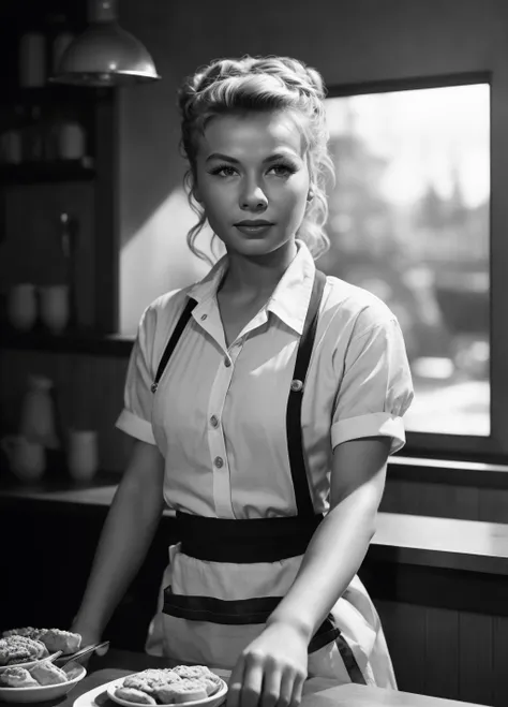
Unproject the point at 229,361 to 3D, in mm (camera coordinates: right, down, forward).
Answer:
(-42, 13, 1812)

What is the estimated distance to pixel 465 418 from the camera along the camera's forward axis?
3254mm

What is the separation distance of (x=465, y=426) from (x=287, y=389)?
5.37 feet

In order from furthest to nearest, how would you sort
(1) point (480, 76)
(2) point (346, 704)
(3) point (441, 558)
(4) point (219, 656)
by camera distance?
(1) point (480, 76) → (3) point (441, 558) → (4) point (219, 656) → (2) point (346, 704)

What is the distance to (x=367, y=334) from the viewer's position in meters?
1.72

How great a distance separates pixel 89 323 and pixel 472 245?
1.40m

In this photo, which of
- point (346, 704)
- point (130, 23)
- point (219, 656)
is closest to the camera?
point (346, 704)

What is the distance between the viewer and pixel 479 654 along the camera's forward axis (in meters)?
2.57

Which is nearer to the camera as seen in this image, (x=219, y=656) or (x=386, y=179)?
(x=219, y=656)

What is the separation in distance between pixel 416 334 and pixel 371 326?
1615 millimetres

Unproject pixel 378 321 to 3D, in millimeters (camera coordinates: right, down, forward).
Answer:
(210, -54, 1741)

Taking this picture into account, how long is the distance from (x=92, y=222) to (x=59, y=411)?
71 cm

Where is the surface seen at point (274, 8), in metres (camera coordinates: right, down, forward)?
(0.07, -1.12, 3.35)

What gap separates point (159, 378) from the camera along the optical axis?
6.28ft

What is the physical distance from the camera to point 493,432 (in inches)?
123

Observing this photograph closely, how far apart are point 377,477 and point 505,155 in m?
1.64

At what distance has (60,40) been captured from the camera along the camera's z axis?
3.59 m

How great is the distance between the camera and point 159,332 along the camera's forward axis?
77.2 inches

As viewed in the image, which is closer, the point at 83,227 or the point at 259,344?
the point at 259,344

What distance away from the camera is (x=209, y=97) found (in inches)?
69.3

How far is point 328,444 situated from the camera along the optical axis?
1.77 m

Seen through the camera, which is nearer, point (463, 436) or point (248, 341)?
point (248, 341)

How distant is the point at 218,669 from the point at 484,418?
186 centimetres
